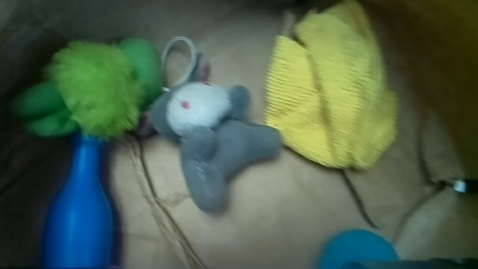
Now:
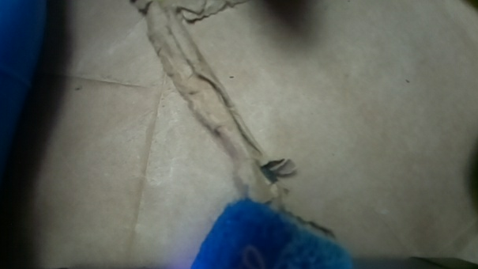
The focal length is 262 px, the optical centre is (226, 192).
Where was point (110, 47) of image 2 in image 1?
[135, 219]
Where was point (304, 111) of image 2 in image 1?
[223, 244]
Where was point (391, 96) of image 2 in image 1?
[265, 234]
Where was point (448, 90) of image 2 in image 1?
[297, 227]
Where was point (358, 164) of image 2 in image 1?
[248, 267]
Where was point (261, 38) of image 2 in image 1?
[203, 212]
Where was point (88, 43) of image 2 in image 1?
[125, 217]
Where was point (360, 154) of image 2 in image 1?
[250, 262]
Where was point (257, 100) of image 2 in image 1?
[201, 240]
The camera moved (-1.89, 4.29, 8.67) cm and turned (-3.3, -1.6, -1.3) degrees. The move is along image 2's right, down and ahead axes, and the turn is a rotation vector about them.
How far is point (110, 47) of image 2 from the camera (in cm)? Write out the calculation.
Match in image 1: (135, 219)
Lens distortion: too large to triangulate
Depth by eye ≈ 6.5 cm
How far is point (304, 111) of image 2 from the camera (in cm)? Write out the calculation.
Match in image 1: (223, 244)
Lens distortion: small
Corrected for the turn = (223, 244) rotated by (3.3, 1.6, 1.3) degrees = (229, 228)
Shift in y = 228 - 111 = 117 px
Pixels from centre = 228 - 192 = 36 px
Depth = (focal length * move down - pixels from centre * move ahead) / shift = (262 * 4.29 - 36 * 8.67) / 117 = (1123.98 - 312.12) / 117 = 811.86 / 117 = 6.9 cm
